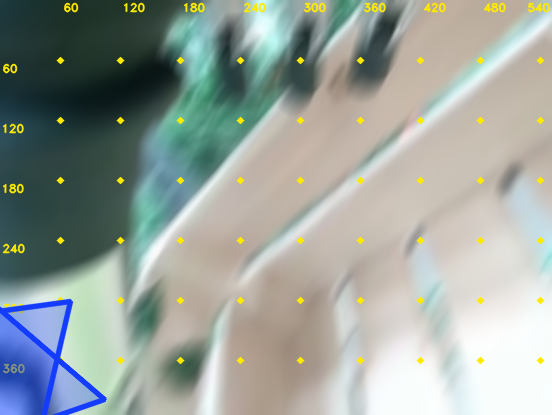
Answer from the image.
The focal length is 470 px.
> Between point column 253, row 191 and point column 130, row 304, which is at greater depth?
point column 253, row 191
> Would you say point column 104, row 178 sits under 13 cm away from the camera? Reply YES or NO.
YES
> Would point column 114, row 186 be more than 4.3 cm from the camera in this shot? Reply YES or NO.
YES
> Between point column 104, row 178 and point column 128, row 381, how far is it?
5 cm
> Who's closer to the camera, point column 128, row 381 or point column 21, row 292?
point column 21, row 292
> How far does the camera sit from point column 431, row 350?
32 cm
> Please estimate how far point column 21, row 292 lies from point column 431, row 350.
30 cm
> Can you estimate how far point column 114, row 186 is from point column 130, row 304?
3 cm
